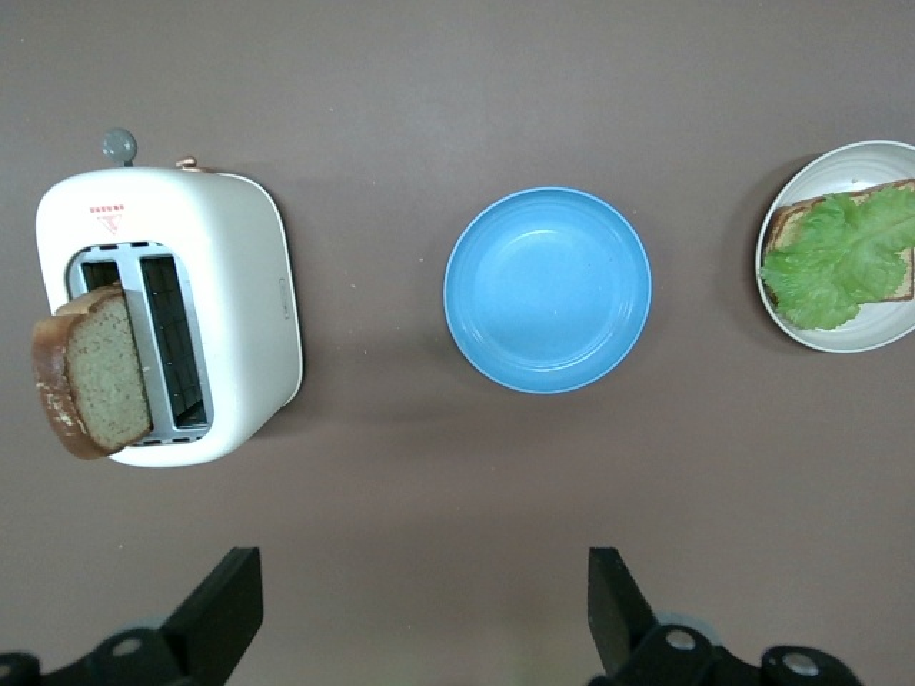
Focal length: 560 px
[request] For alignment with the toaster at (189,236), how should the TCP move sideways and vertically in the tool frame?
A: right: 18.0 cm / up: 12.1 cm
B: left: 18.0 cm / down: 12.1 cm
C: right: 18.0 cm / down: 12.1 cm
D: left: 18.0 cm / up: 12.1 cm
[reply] D
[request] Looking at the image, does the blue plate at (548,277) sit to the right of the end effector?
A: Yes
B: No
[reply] A
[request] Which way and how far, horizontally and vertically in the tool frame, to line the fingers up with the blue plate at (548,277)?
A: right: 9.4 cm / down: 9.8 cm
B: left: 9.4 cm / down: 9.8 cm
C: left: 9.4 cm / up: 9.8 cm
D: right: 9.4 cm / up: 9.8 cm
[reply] D
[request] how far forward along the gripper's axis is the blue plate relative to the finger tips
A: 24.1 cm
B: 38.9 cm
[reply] B
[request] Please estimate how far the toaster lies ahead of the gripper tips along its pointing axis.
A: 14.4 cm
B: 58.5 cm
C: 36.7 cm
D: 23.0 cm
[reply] D
